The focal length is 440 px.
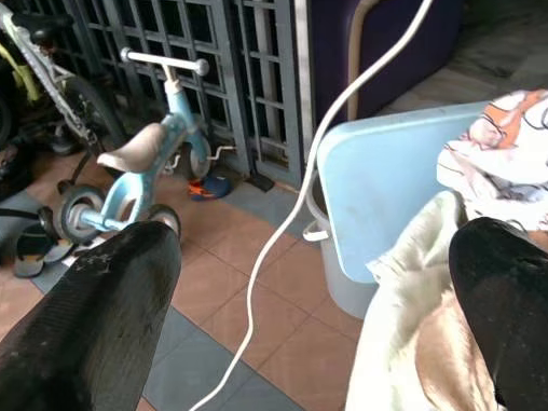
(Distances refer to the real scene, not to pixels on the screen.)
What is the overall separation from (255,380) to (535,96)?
766mm

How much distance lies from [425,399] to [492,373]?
17.5 cm

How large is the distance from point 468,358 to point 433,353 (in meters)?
0.020

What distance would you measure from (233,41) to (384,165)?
34.90 inches

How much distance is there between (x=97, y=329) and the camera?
0.204 ft

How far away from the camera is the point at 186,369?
0.937 m

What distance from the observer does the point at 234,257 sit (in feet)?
3.776

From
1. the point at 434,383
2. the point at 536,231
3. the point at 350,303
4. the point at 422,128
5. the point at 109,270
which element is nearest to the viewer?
the point at 109,270

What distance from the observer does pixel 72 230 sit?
1.200m

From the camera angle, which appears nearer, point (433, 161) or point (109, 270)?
point (109, 270)

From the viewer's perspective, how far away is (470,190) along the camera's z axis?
345mm

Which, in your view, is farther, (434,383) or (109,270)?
(434,383)

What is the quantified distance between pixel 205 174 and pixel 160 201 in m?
0.164

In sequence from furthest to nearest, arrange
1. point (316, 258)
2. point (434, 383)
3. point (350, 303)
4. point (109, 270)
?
point (316, 258)
point (350, 303)
point (434, 383)
point (109, 270)

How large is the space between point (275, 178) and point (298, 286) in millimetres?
416

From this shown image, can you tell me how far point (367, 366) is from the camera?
0.279 meters

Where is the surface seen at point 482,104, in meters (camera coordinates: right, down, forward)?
(0.207, -0.101, 0.426)

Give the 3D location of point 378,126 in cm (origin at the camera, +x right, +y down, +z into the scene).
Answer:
(10.0, -7.6, 41.8)

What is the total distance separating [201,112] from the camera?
142.8cm

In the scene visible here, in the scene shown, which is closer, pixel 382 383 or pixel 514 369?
pixel 514 369

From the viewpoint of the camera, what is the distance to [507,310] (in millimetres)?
75

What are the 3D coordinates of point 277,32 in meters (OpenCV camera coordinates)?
(0.010, -0.432, 1.102)

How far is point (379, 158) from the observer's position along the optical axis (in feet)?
1.389
